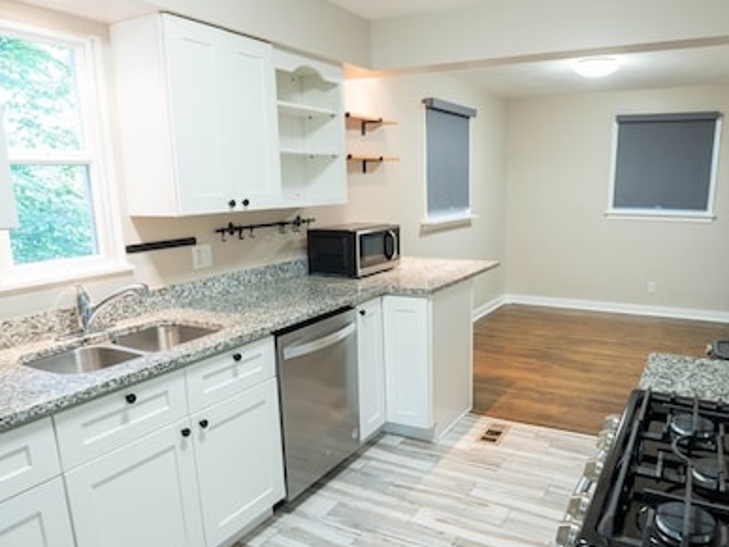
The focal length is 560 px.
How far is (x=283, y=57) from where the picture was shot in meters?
3.00

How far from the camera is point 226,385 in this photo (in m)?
2.20

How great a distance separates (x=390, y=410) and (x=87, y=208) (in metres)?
1.84

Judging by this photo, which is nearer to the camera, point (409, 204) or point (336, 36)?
point (336, 36)

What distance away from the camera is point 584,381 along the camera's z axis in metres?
4.16

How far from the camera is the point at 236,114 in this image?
2707 mm

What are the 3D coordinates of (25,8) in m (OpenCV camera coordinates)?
(-1.23, -0.96, 2.25)

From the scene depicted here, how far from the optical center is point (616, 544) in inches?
32.8

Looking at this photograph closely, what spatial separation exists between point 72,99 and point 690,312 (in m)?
5.97

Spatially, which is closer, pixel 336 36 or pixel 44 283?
pixel 44 283

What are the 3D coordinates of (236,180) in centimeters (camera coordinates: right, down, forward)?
(-58, -43, 273)

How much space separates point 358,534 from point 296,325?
954 mm

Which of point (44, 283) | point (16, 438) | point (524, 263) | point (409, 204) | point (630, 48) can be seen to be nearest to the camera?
point (16, 438)

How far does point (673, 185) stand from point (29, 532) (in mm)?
6203

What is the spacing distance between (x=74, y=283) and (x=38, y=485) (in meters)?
0.96

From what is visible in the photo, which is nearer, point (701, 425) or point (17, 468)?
point (701, 425)

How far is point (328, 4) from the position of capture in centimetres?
323

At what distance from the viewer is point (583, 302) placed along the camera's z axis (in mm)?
6474

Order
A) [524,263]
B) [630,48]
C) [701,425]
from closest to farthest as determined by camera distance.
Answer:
[701,425] → [630,48] → [524,263]

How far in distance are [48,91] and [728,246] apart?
6.01m

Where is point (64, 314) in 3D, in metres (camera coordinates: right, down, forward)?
(-1.16, 0.17, 2.32)

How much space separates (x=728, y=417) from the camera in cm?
124

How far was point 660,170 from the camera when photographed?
19.2 ft
